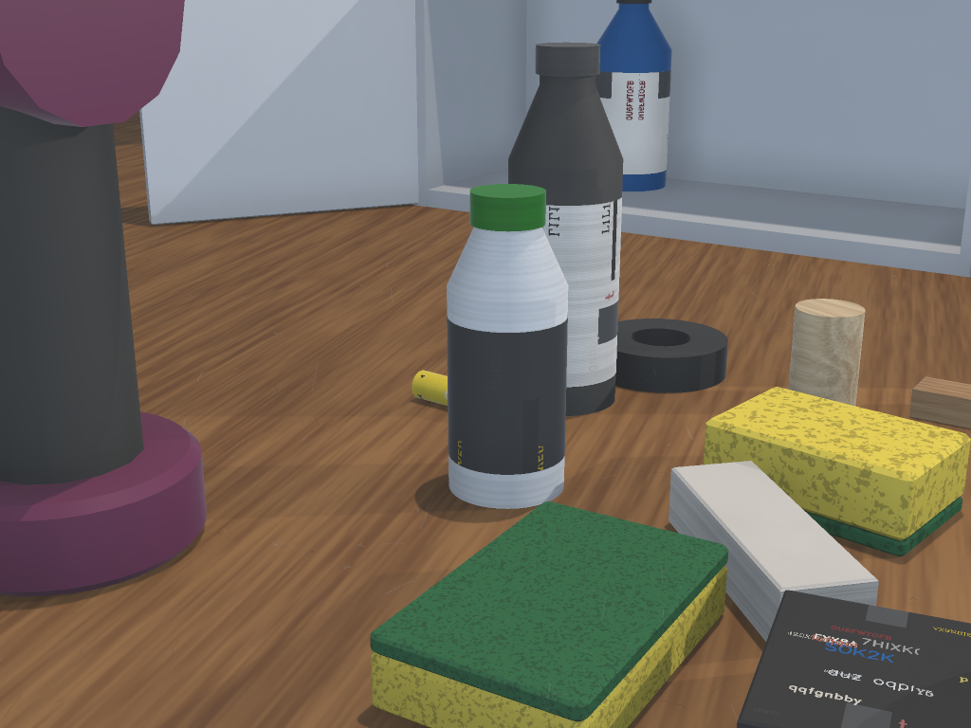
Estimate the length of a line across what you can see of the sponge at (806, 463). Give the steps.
True size ≈ 10.4 cm
Edge pixels: (705, 438), (961, 502)
Size in pixels = √((961 − 705)² + (502 − 438)²) = 264 px
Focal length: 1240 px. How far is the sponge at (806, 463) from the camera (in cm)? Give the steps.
Distance from the camera = focal length × true size ÷ size in pixels = 1240 × 10.4 ÷ 264 = 48.8 cm
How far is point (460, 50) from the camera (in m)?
1.094
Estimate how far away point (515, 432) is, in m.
0.491
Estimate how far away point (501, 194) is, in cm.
47.7
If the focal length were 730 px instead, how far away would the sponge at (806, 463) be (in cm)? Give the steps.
Distance from the camera = focal length × true size ÷ size in pixels = 730 × 10.4 ÷ 264 = 28.8 cm
